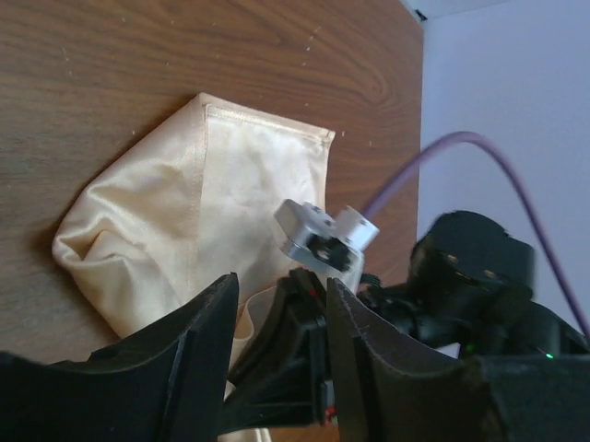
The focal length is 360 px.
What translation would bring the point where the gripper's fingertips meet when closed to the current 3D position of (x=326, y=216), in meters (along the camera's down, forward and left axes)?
(-0.029, 0.084, -0.025)

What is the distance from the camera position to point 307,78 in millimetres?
364

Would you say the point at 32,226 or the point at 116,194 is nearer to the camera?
the point at 32,226

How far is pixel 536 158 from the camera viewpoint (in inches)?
26.21

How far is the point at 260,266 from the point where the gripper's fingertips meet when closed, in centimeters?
17.8

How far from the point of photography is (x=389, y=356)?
0.07 metres

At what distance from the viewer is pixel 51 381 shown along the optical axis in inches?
1.61

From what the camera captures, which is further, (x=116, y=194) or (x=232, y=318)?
(x=116, y=194)

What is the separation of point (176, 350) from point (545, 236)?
2.528ft

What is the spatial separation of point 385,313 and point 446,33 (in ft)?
2.29

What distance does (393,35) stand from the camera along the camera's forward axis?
1.828 ft

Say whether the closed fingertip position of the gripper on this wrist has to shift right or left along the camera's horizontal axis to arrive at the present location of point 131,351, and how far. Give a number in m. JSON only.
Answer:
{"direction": "left", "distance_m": 0.027}

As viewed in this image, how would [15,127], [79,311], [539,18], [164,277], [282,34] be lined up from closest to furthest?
1. [15,127]
2. [79,311]
3. [164,277]
4. [282,34]
5. [539,18]

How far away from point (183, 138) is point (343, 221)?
0.12 metres

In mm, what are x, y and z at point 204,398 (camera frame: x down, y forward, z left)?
(47, 95, 26)

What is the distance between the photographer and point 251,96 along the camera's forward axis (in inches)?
11.73

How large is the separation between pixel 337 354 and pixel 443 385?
67 mm

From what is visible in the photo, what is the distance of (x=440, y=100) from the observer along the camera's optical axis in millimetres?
747

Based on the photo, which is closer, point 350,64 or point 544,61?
point 350,64

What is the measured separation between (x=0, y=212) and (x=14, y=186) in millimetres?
13

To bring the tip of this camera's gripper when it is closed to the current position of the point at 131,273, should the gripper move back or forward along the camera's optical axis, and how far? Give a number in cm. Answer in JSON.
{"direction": "forward", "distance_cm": 6.1}

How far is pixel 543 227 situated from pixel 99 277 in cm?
74.2

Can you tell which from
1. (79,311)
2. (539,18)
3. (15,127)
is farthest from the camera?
(539,18)

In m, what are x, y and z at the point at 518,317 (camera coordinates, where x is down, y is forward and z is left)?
(0.064, 0.245, -0.150)

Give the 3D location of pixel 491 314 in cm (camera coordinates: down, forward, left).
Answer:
(6.1, 23.9, -12.8)

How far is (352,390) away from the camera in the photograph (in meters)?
0.08

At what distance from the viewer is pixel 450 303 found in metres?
0.23
